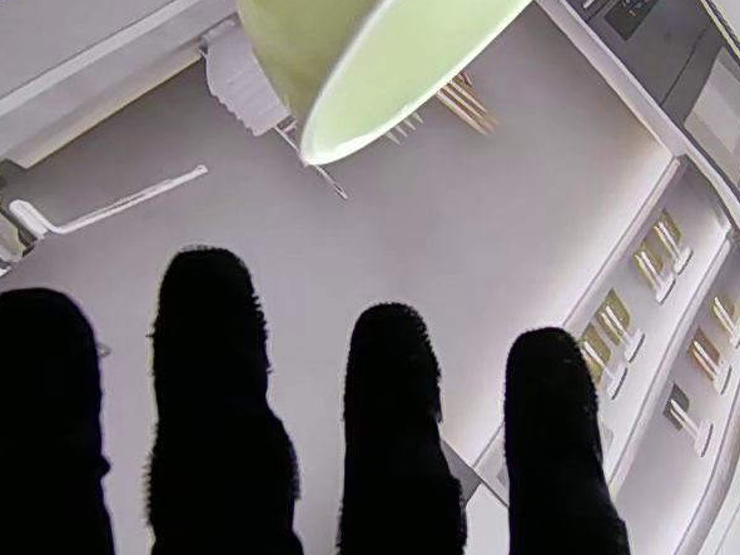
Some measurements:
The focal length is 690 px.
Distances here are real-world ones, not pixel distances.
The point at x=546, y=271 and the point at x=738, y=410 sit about 309 mm from each other.
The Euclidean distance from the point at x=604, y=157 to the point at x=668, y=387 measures 241 mm.
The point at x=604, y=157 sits 706 mm from the camera.
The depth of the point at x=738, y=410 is 741 mm.
